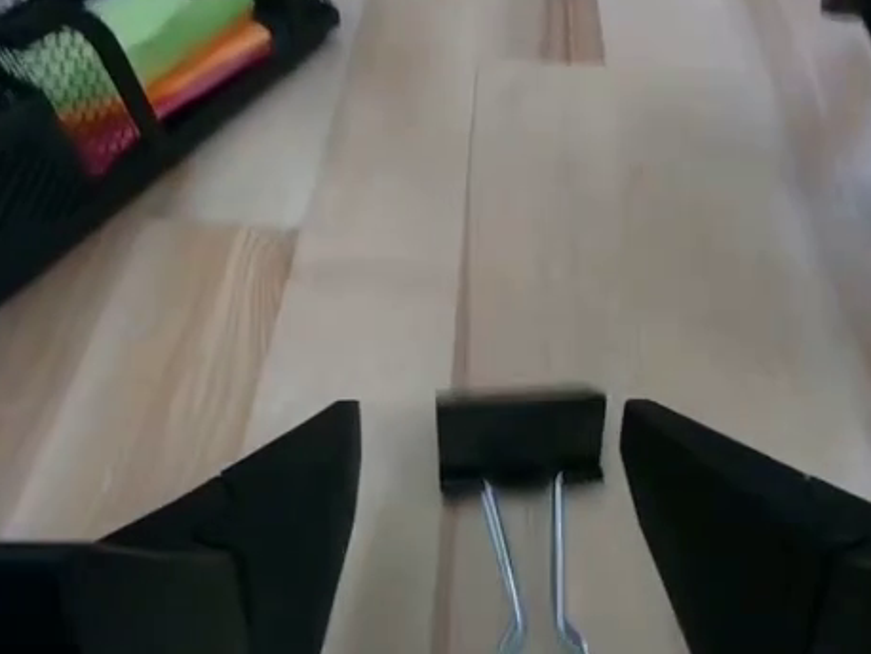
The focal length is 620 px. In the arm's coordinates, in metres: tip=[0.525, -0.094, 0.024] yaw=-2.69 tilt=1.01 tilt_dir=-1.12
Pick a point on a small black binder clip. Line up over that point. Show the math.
Small black binder clip: pixel (522, 442)
Going straight down, the gripper lands at: (489, 478)
Offset right in the picture ≈ 0.006 m
Offset up in the picture ≈ 0.006 m
Picture right, in the arm's axes = (cos(yaw), sin(yaw)) = (cos(-2.69), sin(-2.69)) = (-0.900, -0.436)
Picture up, in the arm's axes = (-sin(yaw), cos(yaw)) = (0.436, -0.900)
Move = offset right × picture right + offset up × picture up = 0.006 × (-0.900, -0.436) + 0.006 × (0.436, -0.900) = (-0.003, -0.008) m
Target = tip + move = (0.525, -0.094) + (-0.003, -0.008) = (0.522, -0.102) m
Length of the move = √((-0.003)² + (-0.008)²) = 0.009 m
Lined up already (within 0.02 m)? 0.009 < 0.02, so yes
